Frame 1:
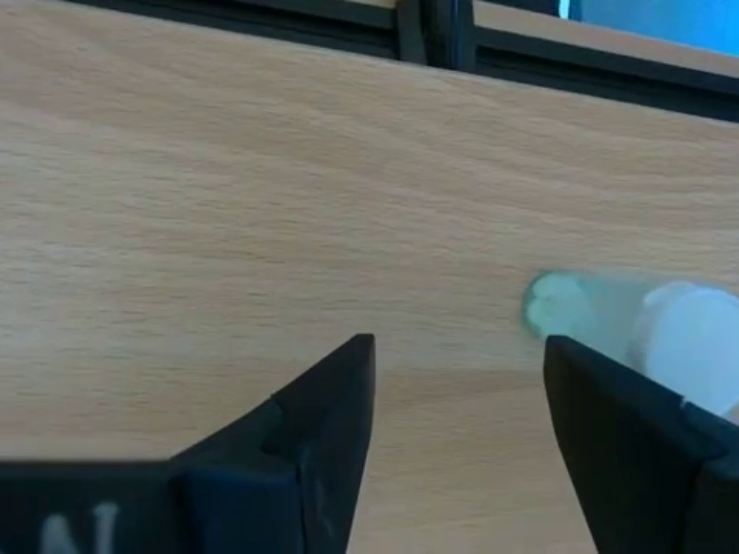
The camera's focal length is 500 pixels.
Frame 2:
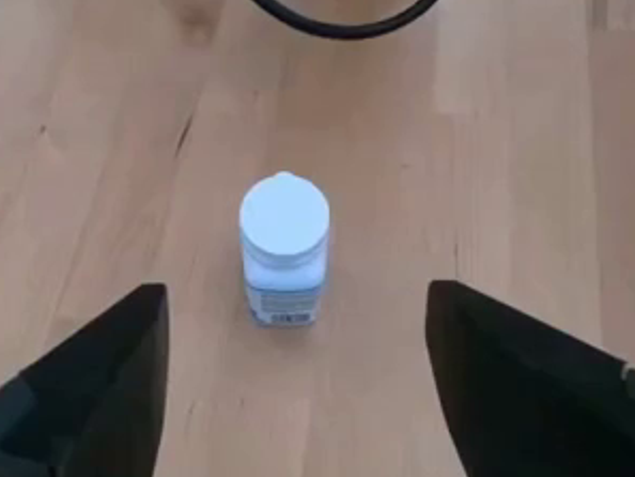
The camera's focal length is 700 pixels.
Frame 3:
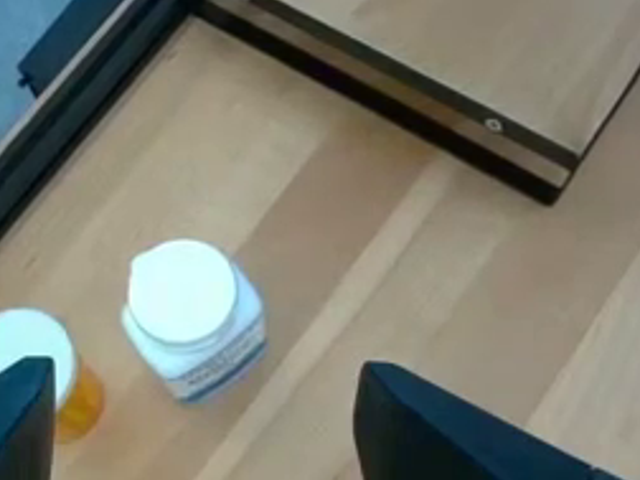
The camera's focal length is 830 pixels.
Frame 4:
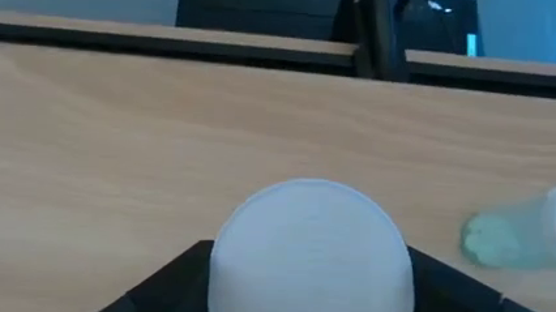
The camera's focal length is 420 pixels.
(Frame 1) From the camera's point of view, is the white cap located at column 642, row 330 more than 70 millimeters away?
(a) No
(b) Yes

b

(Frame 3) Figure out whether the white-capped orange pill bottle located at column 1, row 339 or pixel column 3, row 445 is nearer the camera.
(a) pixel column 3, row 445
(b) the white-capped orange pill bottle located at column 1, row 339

a

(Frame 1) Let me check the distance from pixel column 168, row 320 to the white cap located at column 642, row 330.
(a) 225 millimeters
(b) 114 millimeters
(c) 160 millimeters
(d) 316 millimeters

b

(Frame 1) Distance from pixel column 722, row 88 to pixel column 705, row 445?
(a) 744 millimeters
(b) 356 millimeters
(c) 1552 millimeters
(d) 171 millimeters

d

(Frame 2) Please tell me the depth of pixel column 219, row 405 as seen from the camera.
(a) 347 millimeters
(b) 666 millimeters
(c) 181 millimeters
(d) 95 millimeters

a

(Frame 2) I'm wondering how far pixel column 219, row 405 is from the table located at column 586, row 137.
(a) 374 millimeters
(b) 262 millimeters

b

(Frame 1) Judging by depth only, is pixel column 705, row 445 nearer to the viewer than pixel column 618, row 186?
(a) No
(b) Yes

b

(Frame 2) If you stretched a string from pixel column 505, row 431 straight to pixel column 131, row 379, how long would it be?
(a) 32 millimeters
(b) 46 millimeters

b

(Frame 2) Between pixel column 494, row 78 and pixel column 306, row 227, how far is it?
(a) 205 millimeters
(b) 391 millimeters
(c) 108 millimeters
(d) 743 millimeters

a

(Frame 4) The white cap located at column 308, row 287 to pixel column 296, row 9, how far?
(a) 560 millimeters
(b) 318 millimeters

a

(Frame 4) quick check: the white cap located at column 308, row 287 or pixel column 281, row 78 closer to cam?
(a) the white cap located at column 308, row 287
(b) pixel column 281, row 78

a

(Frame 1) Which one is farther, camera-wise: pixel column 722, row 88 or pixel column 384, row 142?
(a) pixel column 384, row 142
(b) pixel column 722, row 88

b

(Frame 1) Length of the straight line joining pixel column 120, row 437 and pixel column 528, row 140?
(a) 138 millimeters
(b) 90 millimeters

a

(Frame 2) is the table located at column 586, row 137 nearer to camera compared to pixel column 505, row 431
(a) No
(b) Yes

a

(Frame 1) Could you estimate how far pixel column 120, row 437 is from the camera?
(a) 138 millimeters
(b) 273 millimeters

a

